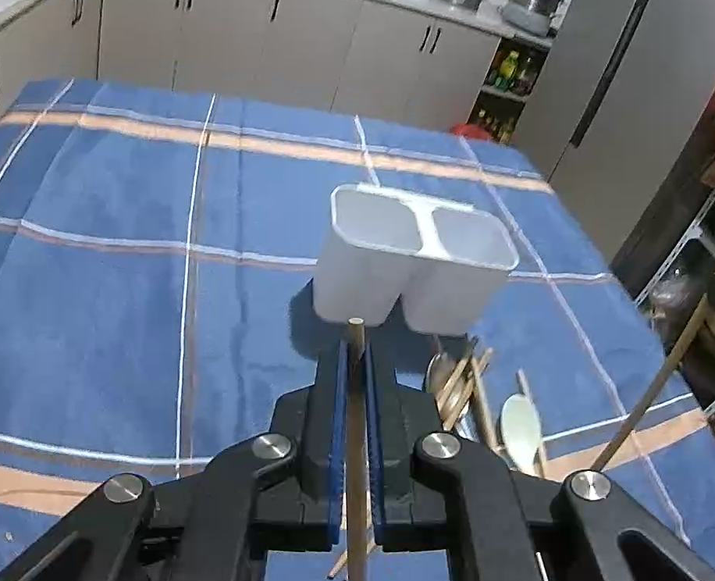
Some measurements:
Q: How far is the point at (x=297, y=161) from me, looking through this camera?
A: Around 22.6 inches.
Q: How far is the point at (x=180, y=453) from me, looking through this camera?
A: Around 11.2 inches.
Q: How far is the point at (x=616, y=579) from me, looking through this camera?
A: Around 1.9 inches.
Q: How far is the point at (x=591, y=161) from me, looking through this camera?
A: Around 65.5 inches.
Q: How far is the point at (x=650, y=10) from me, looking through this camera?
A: Around 50.3 inches.
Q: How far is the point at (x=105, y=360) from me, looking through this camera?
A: Around 12.2 inches.
